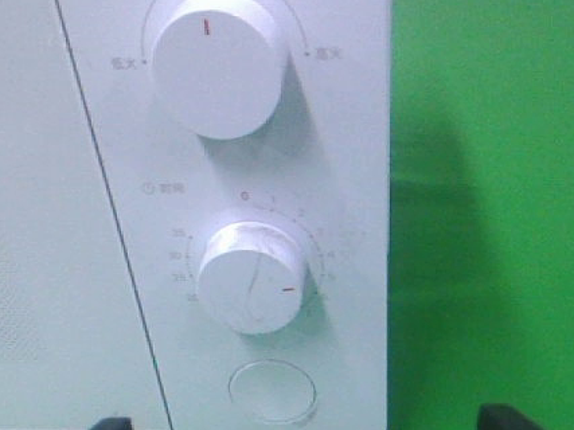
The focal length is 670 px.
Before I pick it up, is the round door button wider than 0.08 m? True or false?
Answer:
False
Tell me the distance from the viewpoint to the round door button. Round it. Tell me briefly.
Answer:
Around 0.27 m.
